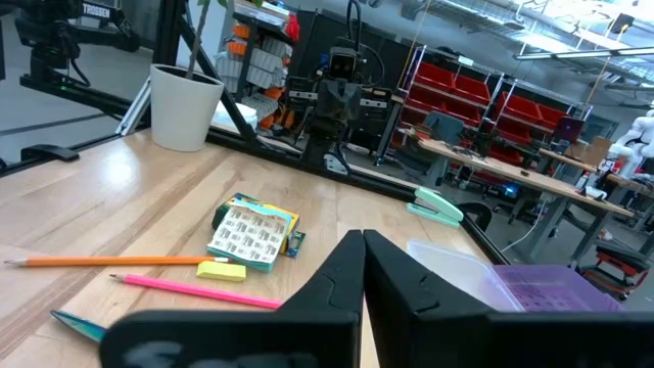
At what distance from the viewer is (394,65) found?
13.994 feet

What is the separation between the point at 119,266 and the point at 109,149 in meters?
0.304

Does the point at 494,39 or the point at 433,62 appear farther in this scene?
the point at 494,39

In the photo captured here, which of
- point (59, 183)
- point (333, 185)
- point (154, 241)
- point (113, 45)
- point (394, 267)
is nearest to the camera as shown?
point (394, 267)

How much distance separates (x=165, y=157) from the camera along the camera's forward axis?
22.72 inches

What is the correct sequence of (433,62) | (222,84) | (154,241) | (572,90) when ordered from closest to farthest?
(154,241) < (222,84) < (433,62) < (572,90)

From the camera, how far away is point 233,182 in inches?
22.56

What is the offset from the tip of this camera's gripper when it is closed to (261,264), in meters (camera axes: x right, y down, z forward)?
(-0.086, 0.069, 0.262)

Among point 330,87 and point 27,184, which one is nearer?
point 27,184

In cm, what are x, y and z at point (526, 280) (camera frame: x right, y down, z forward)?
(30.6, 14.7, 50.9)

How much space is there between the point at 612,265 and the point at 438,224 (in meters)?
3.213

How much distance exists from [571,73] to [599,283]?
3.300 metres

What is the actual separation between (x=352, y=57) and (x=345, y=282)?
555mm

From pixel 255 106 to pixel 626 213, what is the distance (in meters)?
2.957

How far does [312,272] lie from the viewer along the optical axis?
40.4cm

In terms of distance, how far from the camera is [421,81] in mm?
4075

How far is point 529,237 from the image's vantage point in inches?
119.35

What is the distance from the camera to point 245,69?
8.025 feet

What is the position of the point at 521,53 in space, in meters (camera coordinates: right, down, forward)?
(2.800, -1.918, 4.773)

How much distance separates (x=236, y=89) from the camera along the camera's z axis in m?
2.485

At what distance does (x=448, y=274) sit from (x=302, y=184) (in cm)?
32.2

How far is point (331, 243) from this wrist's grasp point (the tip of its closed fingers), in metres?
0.380

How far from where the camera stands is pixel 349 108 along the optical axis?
0.546 meters

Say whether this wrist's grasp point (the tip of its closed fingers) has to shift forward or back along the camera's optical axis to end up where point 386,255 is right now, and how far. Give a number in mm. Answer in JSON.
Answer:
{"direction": "back", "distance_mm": 24}

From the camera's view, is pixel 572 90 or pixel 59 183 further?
pixel 572 90

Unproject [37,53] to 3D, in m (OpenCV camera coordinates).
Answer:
(-0.594, -0.269, 0.670)

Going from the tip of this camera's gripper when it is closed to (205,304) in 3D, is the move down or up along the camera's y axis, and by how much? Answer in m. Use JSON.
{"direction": "down", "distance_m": 0.092}
